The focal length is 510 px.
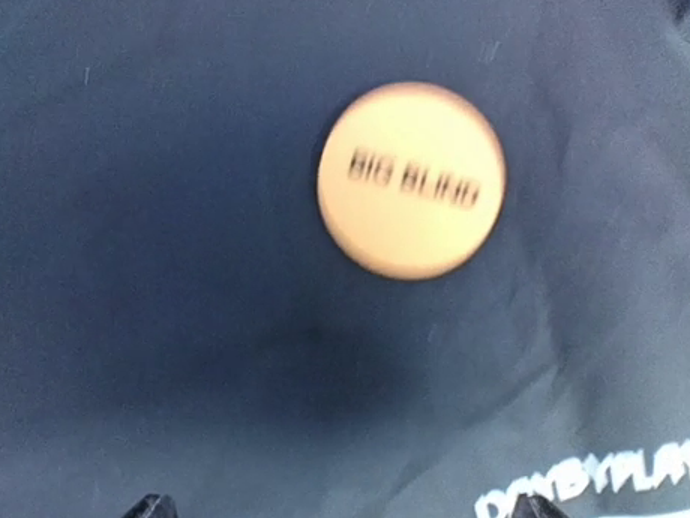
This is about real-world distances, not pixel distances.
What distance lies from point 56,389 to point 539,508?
0.133m

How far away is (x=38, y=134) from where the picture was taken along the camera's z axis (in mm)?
135

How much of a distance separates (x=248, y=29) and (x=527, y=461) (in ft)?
0.477

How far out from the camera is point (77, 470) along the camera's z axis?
0.435ft

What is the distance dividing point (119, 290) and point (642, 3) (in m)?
0.184

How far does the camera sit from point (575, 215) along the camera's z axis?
132mm

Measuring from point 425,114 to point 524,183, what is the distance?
33 millimetres

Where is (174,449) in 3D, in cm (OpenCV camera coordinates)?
(-4.8, 5.4, 13.2)

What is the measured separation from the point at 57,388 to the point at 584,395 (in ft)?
0.503

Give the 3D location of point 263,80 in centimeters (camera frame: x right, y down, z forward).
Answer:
(-2.2, -4.9, 13.4)

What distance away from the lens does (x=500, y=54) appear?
133 millimetres

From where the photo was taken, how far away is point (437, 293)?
0.132m

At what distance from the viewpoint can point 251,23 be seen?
0.442 feet

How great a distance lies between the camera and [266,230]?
133mm

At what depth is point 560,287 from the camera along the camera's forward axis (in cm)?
13.1

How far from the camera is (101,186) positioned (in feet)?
0.440

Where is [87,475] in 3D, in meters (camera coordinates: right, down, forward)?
(-0.078, 0.065, 0.132)
